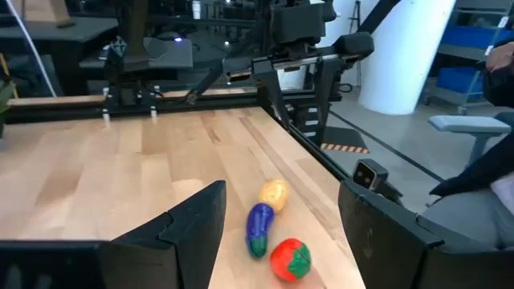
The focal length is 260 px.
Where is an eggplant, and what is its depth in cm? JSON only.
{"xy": [261, 216], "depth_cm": 33.7}
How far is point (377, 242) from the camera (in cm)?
7.6
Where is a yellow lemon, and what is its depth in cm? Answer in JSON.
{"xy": [274, 193], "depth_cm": 37.7}
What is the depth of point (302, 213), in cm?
39.1
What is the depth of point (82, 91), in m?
0.880
